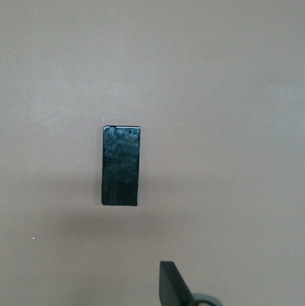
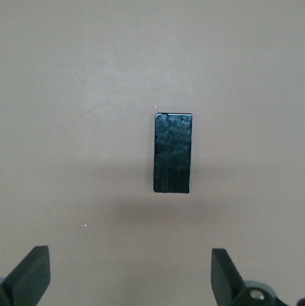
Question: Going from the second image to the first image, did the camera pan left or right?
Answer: Right.

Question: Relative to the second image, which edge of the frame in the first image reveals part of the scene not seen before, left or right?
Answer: Right.

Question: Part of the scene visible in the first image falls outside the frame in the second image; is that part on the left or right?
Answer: Right.

